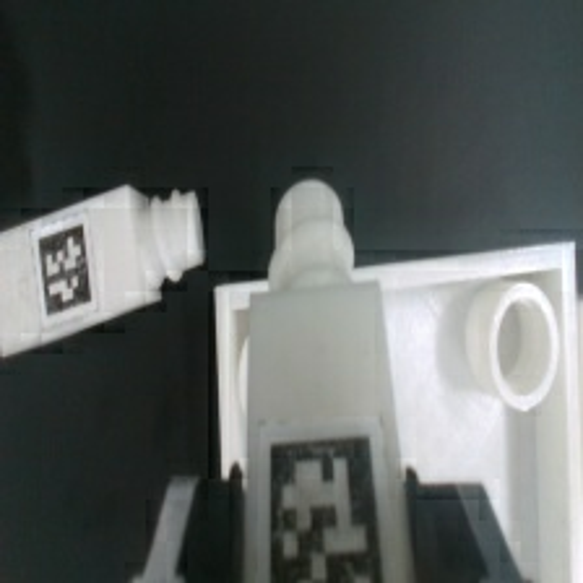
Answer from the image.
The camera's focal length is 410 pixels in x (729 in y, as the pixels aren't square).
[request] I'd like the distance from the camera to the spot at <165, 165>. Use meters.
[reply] 0.211
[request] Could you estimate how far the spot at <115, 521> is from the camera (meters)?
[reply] 0.207
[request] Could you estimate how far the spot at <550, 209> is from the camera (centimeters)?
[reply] 21.7
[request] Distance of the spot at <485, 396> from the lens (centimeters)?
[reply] 21.4
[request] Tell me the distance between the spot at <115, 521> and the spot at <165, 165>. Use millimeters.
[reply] 104
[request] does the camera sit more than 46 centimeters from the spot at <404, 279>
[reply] No
